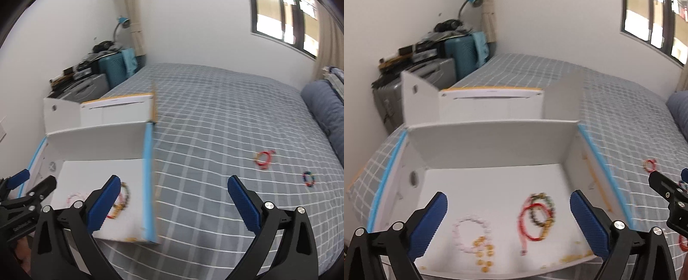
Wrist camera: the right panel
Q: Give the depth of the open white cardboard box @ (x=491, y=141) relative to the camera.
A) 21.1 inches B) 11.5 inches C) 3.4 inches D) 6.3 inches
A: B
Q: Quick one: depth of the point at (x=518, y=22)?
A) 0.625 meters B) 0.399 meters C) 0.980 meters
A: C
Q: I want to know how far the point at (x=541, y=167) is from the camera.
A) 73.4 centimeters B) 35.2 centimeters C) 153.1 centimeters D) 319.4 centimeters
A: B
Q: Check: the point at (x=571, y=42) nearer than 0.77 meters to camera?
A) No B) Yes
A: A
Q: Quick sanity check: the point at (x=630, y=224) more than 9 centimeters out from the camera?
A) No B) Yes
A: B
